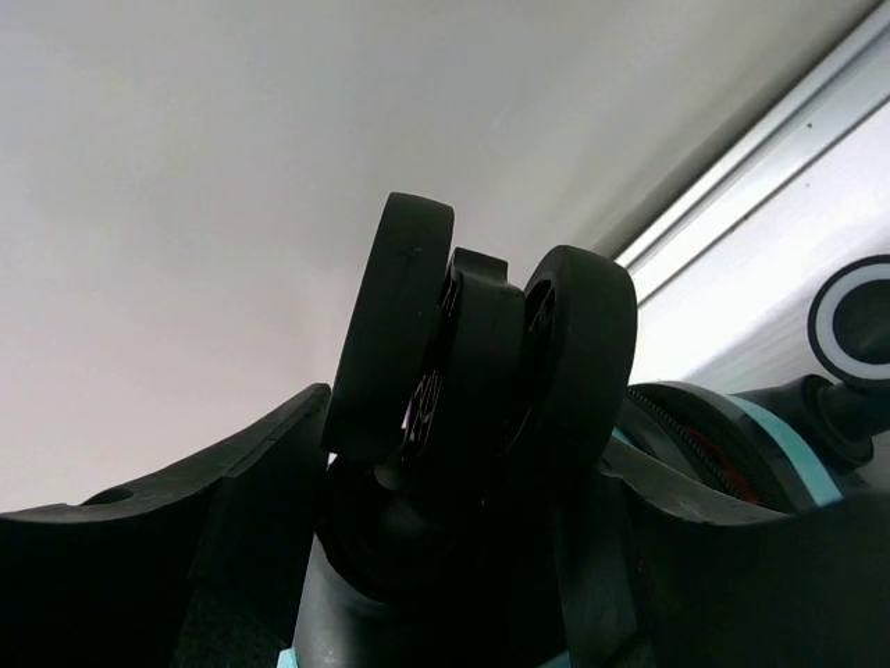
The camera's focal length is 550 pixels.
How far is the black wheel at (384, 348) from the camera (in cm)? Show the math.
Real size ≈ 5.1 cm
Edge pixels: (355, 458), (426, 199)
Apparent size = √((426 - 355)² + (458 - 199)²) = 269 px
Distance = focal length × real size / apparent size = 550 × 5.1 / 269 = 10.4 cm
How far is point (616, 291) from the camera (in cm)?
10.1
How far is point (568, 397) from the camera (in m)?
0.09
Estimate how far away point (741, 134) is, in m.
0.32
